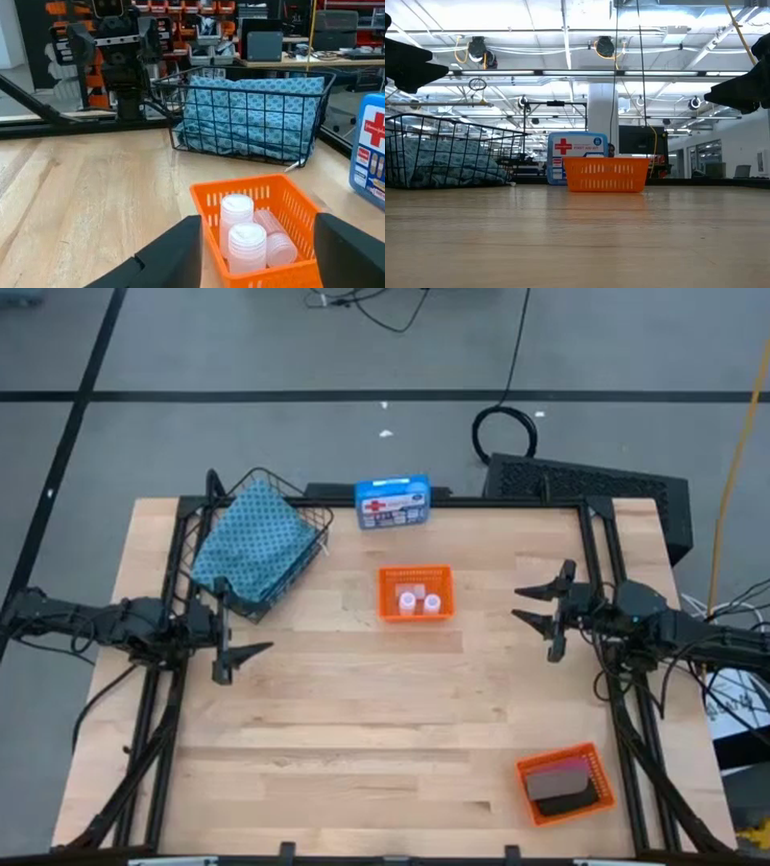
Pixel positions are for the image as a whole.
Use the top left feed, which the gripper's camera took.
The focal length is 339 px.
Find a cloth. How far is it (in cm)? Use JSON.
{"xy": [248, 113], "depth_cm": 53.6}
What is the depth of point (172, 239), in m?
0.085
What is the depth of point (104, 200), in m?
0.450
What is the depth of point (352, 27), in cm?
336.6
